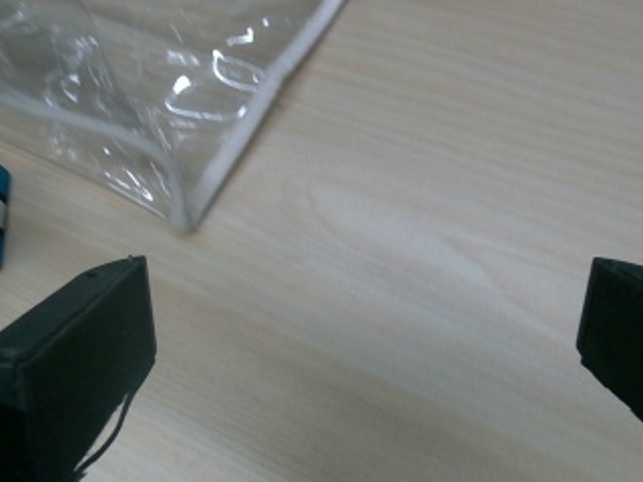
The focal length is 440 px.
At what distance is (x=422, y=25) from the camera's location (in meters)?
0.262

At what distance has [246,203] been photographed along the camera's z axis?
0.210m

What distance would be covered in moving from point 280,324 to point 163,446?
0.208ft

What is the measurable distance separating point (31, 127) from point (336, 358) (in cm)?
20.5

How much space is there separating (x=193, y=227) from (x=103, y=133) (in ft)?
0.264

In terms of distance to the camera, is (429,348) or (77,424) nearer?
(77,424)

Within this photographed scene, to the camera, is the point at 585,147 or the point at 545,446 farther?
the point at 585,147

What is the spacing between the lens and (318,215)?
20.6 centimetres

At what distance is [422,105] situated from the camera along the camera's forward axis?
23.4cm

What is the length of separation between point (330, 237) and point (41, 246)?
135 millimetres

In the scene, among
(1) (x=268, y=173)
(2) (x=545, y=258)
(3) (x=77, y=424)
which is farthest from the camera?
(1) (x=268, y=173)

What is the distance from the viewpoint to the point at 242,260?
0.198 meters

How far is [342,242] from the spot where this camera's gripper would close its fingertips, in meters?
0.088

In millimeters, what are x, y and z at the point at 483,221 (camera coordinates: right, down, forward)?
(75, -9, 202)

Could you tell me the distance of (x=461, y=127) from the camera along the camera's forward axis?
0.744 ft

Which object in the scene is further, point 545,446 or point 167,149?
point 167,149

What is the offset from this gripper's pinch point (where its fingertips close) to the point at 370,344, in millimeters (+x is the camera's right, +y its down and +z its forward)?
(11, 36, 67)

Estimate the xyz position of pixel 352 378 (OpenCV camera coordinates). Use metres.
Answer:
(0.012, 0.055, 0.174)

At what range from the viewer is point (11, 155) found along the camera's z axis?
0.228 m

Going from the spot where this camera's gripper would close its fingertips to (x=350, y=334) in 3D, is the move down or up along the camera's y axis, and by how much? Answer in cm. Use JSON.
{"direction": "down", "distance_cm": 3.2}

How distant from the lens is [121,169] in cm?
22.1

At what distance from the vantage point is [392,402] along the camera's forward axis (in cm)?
16.9

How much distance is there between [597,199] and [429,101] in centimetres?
9.7

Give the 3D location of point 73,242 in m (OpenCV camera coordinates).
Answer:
(-0.116, 0.000, 0.205)

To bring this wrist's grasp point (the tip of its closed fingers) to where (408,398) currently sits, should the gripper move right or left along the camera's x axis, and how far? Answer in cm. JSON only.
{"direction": "right", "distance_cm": 2.4}

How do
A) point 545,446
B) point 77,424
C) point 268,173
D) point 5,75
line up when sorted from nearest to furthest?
1. point 77,424
2. point 545,446
3. point 268,173
4. point 5,75

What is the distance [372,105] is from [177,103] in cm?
10.7
